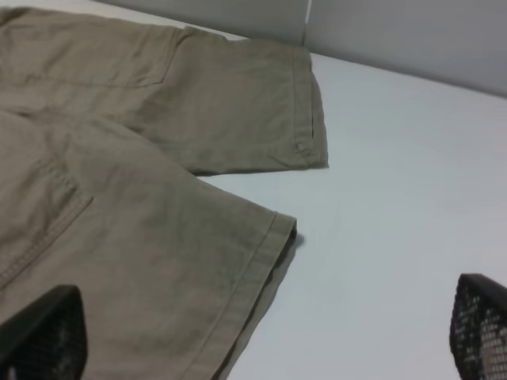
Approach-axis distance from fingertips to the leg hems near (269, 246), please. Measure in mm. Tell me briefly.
Something like 282 millimeters.
